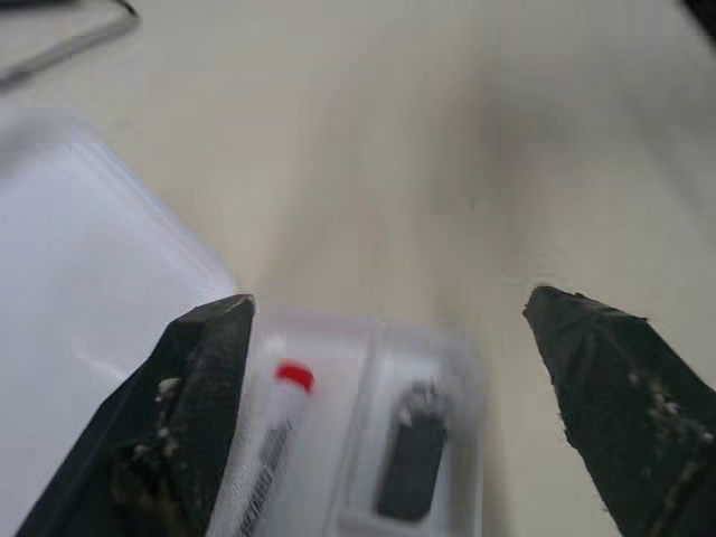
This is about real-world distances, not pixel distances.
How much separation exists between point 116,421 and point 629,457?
77mm

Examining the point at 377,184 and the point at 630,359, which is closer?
the point at 630,359

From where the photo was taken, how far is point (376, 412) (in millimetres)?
151

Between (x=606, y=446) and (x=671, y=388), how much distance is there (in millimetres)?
17

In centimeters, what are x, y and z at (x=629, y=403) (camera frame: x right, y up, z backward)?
(4.2, -2.0, -6.7)

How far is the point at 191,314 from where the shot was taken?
0.084m

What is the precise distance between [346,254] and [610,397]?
5.27 inches

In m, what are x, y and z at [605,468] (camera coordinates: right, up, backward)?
(0.042, -0.034, -0.074)

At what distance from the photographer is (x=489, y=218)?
0.205 metres

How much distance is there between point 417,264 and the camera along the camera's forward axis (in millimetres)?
189

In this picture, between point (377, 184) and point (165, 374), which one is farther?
point (377, 184)

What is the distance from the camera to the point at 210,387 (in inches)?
2.90

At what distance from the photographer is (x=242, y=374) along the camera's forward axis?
0.090m

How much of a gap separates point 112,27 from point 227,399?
42.3cm

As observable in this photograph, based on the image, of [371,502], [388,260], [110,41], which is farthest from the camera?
[110,41]

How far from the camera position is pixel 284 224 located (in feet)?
0.672

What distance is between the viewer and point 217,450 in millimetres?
75

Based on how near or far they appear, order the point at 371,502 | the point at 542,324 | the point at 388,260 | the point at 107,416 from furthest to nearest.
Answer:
1. the point at 388,260
2. the point at 371,502
3. the point at 542,324
4. the point at 107,416

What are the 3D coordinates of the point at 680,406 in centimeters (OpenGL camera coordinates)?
(4.5, -1.9, -6.0)

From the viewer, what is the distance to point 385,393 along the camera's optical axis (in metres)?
0.154

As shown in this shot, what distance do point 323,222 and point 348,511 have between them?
0.122 meters

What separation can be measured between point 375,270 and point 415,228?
0.101ft

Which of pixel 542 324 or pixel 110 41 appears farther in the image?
pixel 110 41
